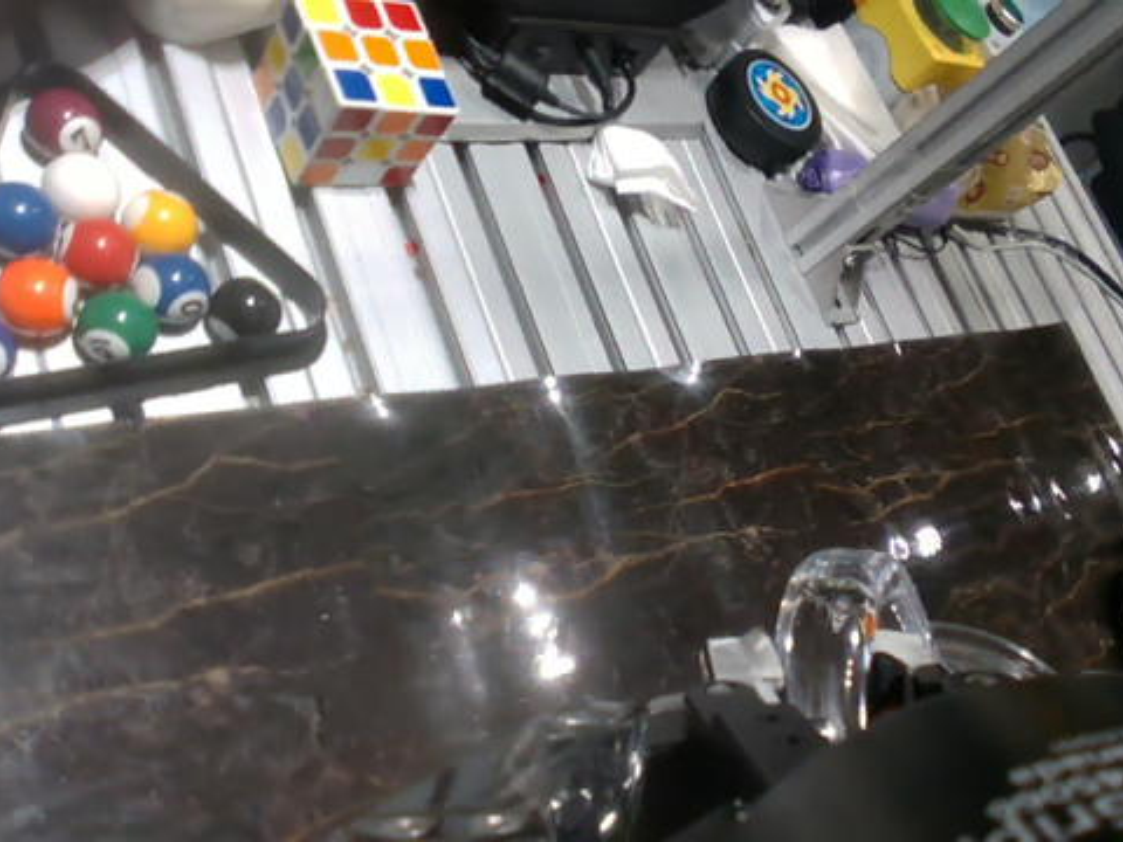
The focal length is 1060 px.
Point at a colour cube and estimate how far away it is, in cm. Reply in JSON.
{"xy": [349, 80], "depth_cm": 41.3}
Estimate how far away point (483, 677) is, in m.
0.394
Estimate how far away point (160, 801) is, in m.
0.316
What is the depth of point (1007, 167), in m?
0.746
